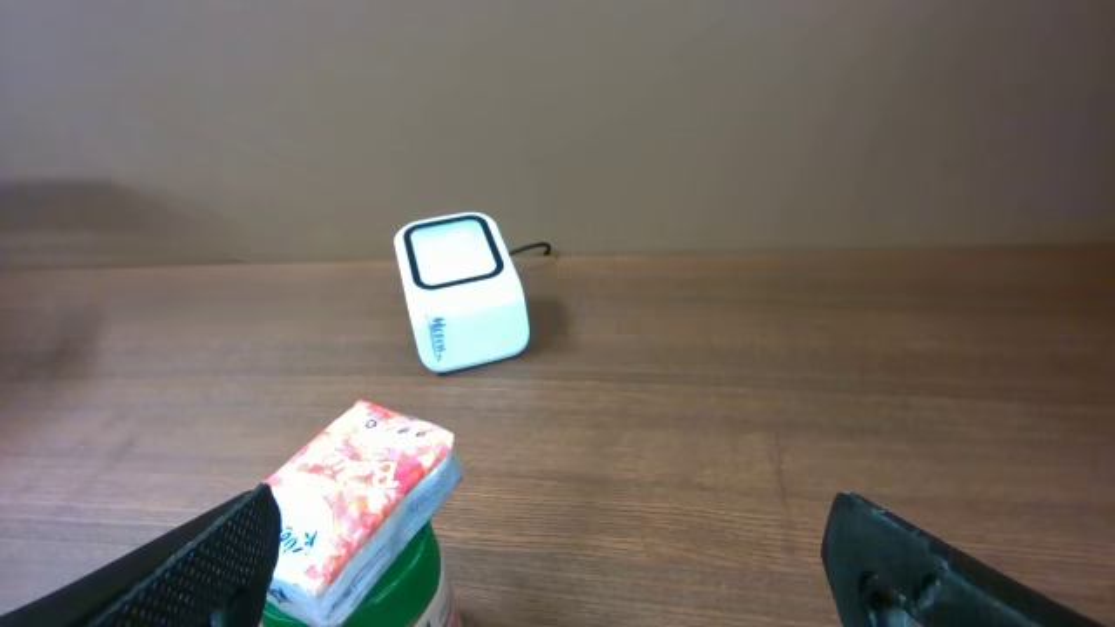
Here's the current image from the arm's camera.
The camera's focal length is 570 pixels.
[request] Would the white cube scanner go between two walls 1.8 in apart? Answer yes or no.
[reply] no
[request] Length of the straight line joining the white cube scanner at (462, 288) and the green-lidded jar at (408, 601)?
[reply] 10.6 in
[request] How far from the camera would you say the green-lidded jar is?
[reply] 7.6 in
